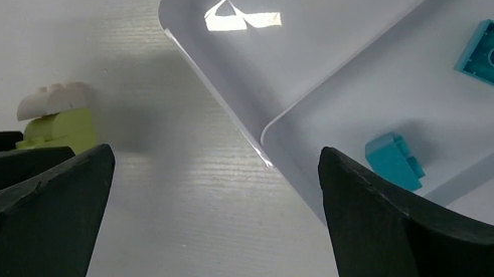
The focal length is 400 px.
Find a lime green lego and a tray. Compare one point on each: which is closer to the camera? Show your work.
Lime green lego: at (66, 128), depth ≈ 31.4 cm
Tray: at (268, 52), depth ≈ 28.0 cm
Depths: 28.0 < 31.4
Answer: tray
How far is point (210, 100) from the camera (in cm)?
30.2
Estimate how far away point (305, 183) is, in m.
0.269
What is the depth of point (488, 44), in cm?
21.7
